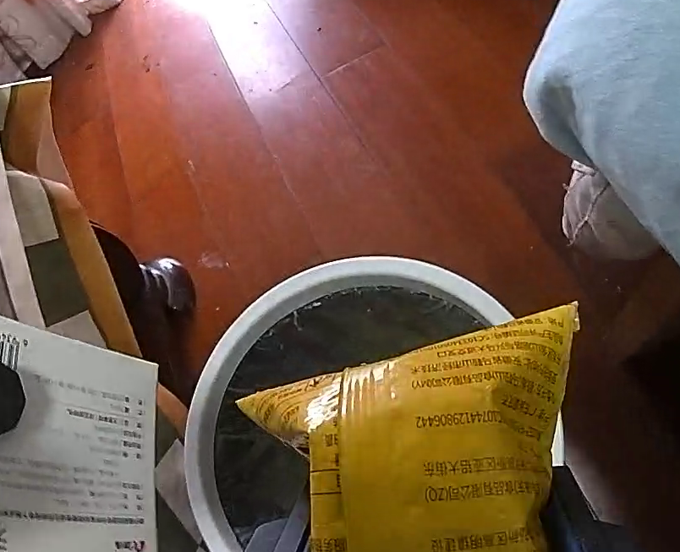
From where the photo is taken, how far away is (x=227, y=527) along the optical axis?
12.43 inches

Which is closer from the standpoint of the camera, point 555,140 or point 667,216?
point 667,216

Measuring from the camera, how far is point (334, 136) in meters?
0.728

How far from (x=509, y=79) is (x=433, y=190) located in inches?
8.24

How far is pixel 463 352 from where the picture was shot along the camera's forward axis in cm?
9.8

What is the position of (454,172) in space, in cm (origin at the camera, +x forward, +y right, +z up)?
(64.9, 14.2, 13.5)

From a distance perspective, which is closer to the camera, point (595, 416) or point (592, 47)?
point (592, 47)

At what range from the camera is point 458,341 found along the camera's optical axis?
10.3cm

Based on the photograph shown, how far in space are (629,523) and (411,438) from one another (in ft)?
1.683

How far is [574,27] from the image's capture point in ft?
0.502

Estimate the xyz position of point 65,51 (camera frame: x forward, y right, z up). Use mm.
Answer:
(1137, -736, 596)

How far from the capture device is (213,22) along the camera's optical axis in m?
0.941

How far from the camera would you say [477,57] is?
70.7 centimetres

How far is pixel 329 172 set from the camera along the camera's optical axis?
70.7 cm

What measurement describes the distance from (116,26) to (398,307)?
113.6 centimetres

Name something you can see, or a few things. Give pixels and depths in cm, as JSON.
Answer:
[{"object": "yellow snack packet", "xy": [444, 497], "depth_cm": 8.3}]

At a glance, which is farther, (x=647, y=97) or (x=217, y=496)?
(x=217, y=496)

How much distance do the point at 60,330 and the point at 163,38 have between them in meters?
0.811
